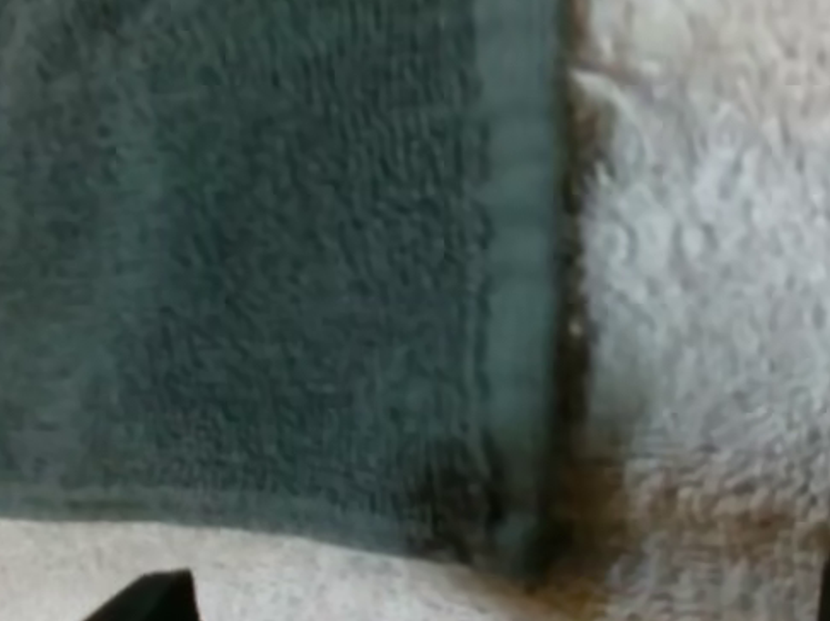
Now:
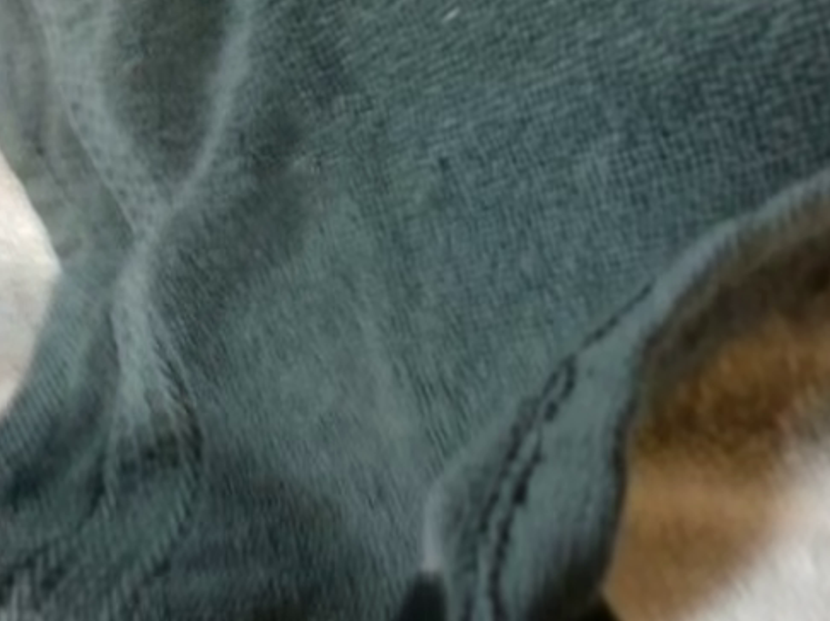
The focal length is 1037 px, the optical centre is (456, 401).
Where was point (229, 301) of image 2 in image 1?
out of view
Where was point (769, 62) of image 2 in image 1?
out of view
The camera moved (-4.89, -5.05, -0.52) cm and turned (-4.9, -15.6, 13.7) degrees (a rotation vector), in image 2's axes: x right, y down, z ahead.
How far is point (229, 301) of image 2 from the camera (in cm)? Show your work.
In image 1: out of view, so can't triangulate
Depth ≈ 18.1 cm
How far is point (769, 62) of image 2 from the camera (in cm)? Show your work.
In image 1: out of view, so can't triangulate
Depth ≈ 10.8 cm
